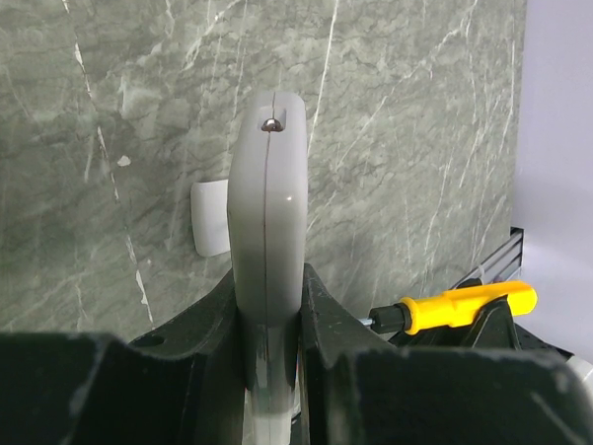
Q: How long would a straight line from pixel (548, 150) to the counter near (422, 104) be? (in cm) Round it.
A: 34 cm
